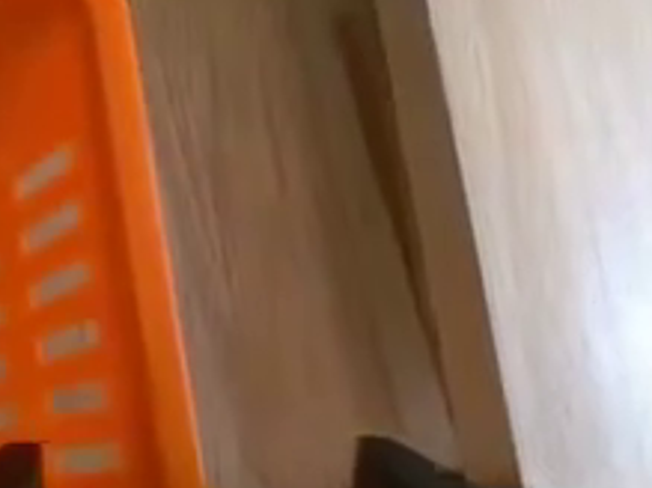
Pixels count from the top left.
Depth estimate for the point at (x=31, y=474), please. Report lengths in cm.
I'd estimate 9.0 centimetres.

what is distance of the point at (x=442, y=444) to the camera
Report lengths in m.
It's 0.187 metres away.

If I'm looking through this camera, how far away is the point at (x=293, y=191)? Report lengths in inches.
Roughly 7.2 inches.

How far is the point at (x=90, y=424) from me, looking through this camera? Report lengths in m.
It's about 0.106 metres away.

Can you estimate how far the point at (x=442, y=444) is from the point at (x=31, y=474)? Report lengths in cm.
11.0 centimetres

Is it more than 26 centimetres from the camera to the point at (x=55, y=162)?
No.

